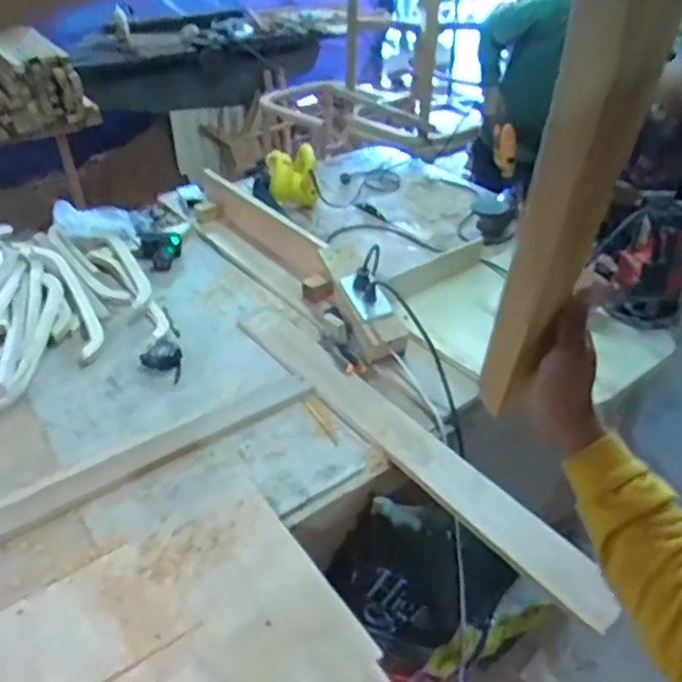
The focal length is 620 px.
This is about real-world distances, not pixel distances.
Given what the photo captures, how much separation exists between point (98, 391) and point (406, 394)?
0.576m

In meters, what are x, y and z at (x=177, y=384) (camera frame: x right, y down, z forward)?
(-0.310, 0.083, 1.176)

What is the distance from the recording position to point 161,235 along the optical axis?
59.81 inches

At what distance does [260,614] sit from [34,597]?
30.8 cm

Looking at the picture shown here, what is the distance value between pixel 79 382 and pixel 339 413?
50.2cm

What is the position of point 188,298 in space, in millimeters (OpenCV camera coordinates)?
(-341, -95, 1385)

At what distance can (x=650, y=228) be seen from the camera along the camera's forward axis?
3.686 feet

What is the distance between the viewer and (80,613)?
812 millimetres

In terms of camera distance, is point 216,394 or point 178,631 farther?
point 216,394

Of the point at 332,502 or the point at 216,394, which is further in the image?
the point at 216,394

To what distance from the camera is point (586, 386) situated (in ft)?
1.810

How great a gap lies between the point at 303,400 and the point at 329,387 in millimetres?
55

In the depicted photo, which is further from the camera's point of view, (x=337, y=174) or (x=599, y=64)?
(x=337, y=174)

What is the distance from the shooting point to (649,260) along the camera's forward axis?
1174mm

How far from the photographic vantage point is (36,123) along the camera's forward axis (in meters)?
2.124

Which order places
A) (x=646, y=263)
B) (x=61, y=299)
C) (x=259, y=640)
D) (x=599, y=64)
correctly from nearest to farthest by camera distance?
(x=599, y=64) → (x=259, y=640) → (x=646, y=263) → (x=61, y=299)

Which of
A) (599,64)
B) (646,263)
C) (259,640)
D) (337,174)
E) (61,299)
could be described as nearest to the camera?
(599,64)

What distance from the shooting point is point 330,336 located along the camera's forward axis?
123.0cm

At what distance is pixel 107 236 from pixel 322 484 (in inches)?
34.76

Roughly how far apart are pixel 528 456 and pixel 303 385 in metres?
0.418

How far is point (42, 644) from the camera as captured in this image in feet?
2.540

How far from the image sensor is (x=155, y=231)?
154.2cm

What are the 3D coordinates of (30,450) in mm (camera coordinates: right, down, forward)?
(-524, 185, 1044)
